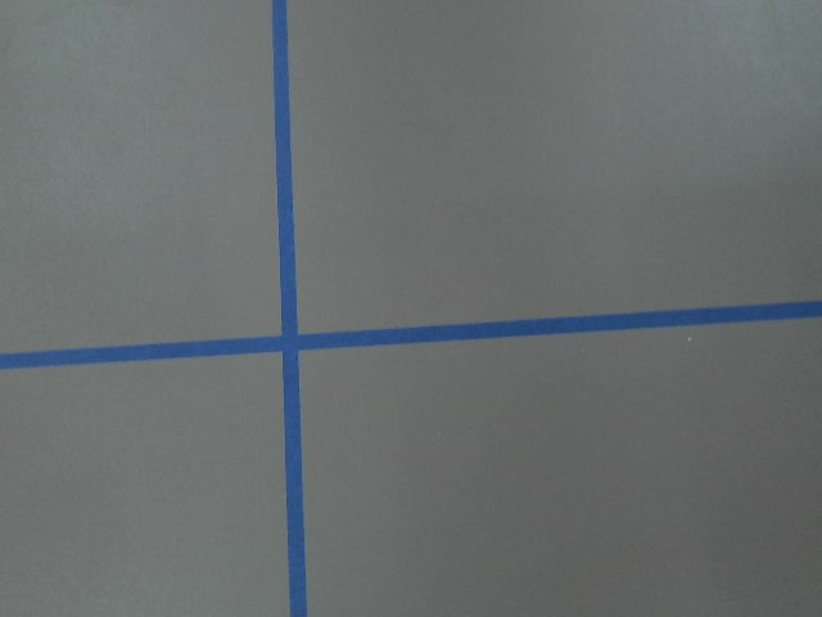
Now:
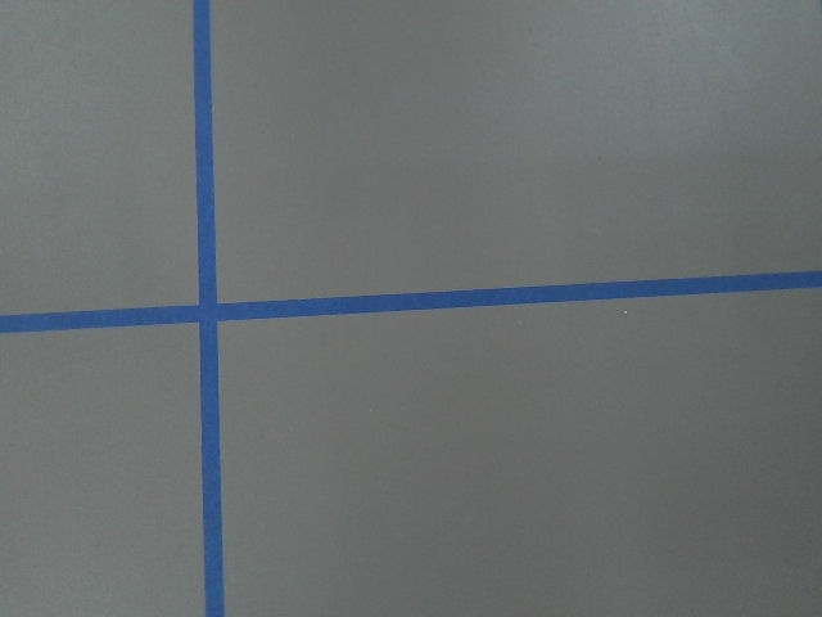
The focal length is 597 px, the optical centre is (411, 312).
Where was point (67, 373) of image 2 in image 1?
[167, 398]
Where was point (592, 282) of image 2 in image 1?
[653, 310]
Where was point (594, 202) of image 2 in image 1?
[653, 232]
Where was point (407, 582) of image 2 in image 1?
[476, 598]
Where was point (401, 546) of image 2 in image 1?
[469, 564]
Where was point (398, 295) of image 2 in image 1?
[464, 324]
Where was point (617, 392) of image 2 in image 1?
[680, 418]
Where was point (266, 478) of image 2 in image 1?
[343, 496]
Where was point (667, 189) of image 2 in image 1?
[727, 218]
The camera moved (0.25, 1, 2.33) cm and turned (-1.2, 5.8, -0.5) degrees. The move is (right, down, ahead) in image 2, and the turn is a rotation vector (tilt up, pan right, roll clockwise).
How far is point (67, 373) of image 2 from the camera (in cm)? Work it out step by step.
Match in image 1: (167, 398)
Lens distortion: small
Without the rotation = (167, 398) rotated by (1.2, -5.8, 0.5) degrees = (93, 387)
Shift in x = 93 - 67 = 26 px
Pixels from centre = 93 - 411 = -318 px
Depth = (focal length · move right - pixels from centre · move ahead) / shift = (597 · 0.25 - (-318) · 2.33) / 26 = (149.25 - (-740.94)) / 26 = 890.19 / 26 = 34.2 cm
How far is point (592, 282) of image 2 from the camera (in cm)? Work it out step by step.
Match in image 1: (653, 310)
Lens distortion: small
Without the rotation = (653, 310) rotated by (1.2, -5.8, 0.5) degrees = (585, 300)
Shift in y = 300 - 282 = 18 px
Pixels from centre = 300 - 312 = -12 px
Depth = (focal length · move down - pixels from centre · move ahead) / shift = (597 · 1 - (-12) · 2.33) / 18 = (597 - (-27.96)) / 18 = 624.96 / 18 = 34.7 cm
